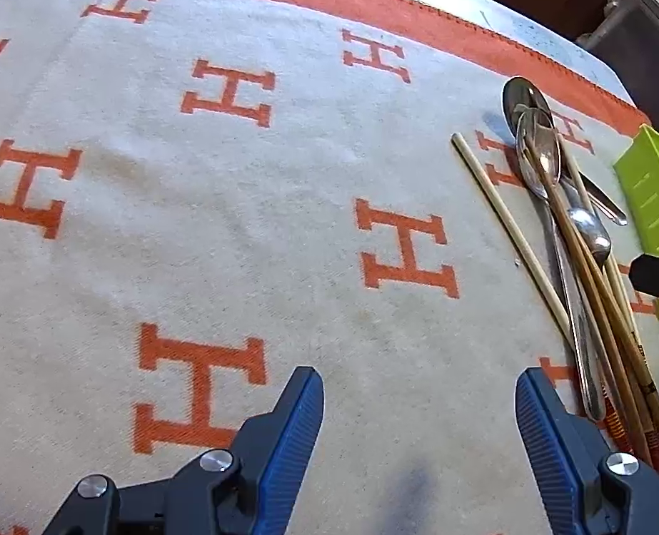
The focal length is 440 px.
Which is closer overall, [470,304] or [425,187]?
[470,304]

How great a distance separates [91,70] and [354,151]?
0.502 feet

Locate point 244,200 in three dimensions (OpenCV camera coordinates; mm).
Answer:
(-37, -29, 185)

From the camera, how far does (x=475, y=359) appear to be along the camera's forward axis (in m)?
0.182

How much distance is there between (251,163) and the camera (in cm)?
19.6

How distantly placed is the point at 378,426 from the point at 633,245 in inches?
9.69

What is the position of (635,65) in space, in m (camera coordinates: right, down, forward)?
(0.672, -0.471, 0.738)

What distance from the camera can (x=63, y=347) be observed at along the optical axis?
0.441ft

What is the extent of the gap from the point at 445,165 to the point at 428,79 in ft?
0.266

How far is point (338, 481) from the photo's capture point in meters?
0.142

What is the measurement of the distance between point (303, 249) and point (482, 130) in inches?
6.30

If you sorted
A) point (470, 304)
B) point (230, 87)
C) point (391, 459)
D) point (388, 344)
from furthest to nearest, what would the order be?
point (230, 87) > point (470, 304) > point (388, 344) > point (391, 459)

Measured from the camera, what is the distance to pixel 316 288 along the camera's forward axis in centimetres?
17.7

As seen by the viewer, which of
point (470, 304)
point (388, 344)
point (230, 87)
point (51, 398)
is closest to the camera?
point (51, 398)

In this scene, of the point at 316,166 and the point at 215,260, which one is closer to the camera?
the point at 215,260

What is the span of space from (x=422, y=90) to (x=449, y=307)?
6.07 inches

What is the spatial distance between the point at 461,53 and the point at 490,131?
0.093 metres

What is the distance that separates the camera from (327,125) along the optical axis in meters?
0.222

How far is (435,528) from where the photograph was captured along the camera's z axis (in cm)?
14.0

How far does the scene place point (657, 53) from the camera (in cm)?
67.2

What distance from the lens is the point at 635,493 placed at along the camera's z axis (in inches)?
2.23

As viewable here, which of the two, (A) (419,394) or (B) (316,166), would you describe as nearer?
(A) (419,394)

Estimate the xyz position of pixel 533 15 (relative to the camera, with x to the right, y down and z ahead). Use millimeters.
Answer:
(488, -650, 890)
